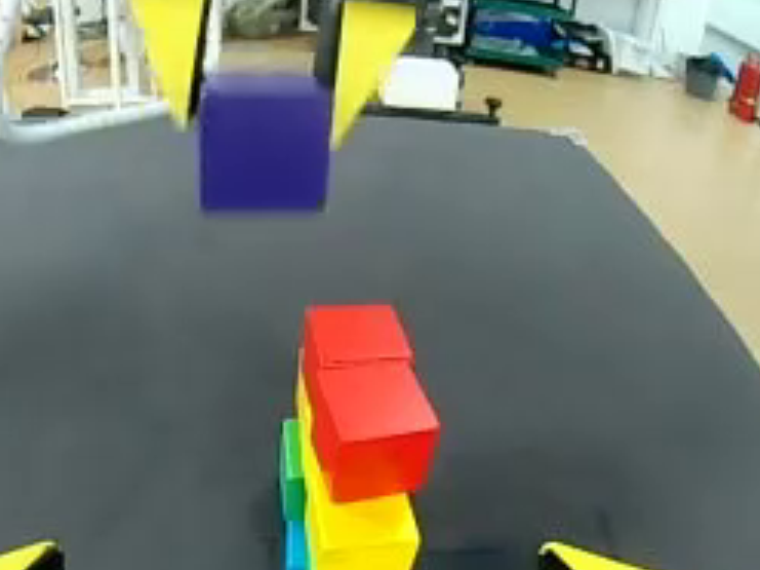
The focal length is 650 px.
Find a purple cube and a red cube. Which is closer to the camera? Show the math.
Purple cube: pixel (266, 124), depth ≈ 14.6 cm
Red cube: pixel (376, 426), depth ≈ 18.7 cm
Depths: 14.6 < 18.7
Closer: purple cube
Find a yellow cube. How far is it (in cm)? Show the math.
Position in the image: (361, 540)
Opposite edges: (305, 510), (409, 506)
Size in the image = √((409 − 305)² + (510 − 506)²) = 104 px
Real size ≈ 3.3 cm
Distance = focal length × real size ÷ size in the image = 650 × 3.3 ÷ 104 = 20.6 cm
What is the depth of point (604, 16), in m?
4.024
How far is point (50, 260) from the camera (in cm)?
44.3
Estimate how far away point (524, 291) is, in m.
0.454
